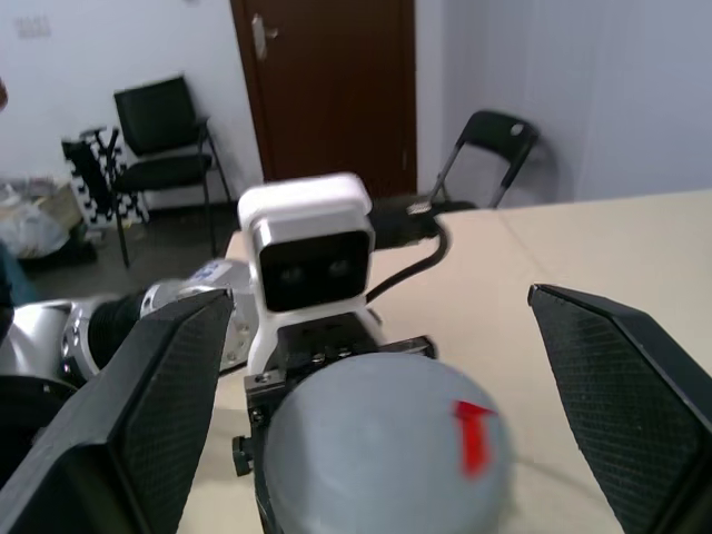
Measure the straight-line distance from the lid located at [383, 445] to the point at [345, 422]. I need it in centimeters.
0.9cm
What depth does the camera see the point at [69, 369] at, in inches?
10.4in
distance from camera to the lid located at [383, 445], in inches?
3.3in
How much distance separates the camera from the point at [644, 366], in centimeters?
6.6cm
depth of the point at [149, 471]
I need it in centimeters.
6.1cm
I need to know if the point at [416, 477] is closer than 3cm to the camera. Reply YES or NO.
NO
